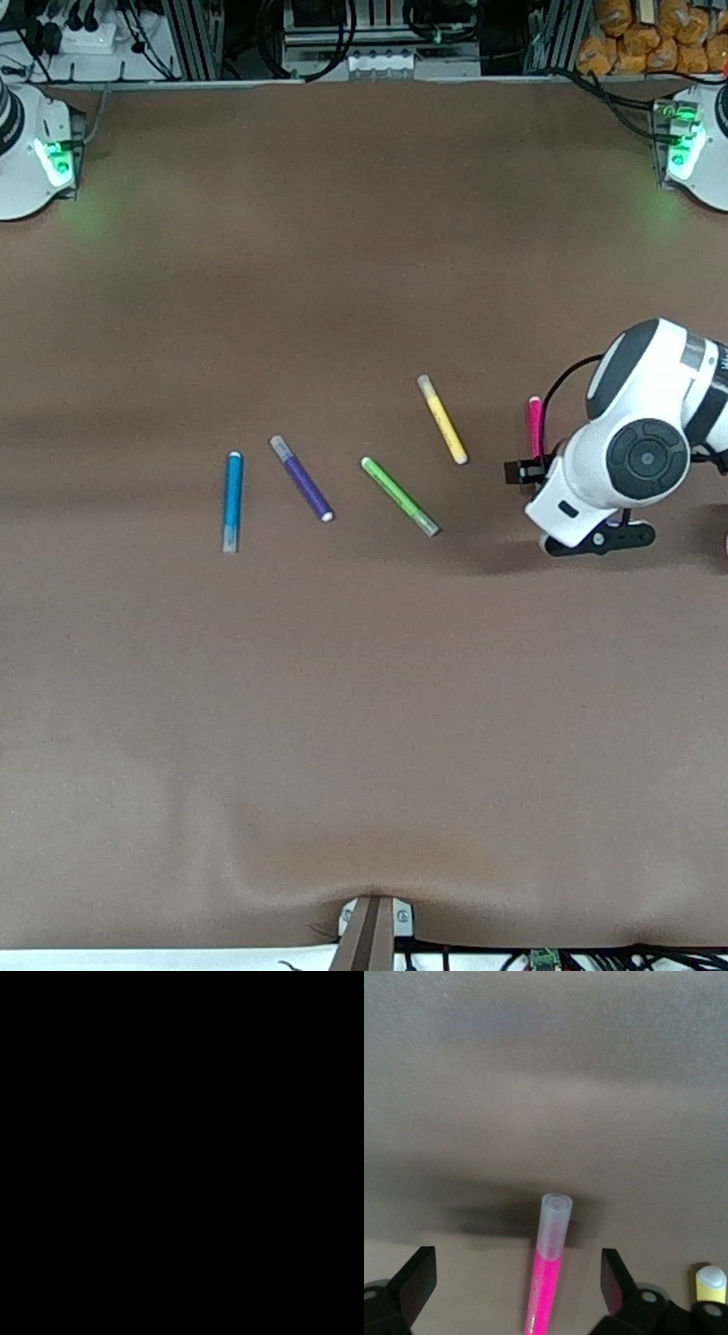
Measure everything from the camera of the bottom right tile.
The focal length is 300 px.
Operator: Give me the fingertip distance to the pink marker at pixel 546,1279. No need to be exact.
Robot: about 2 centimetres
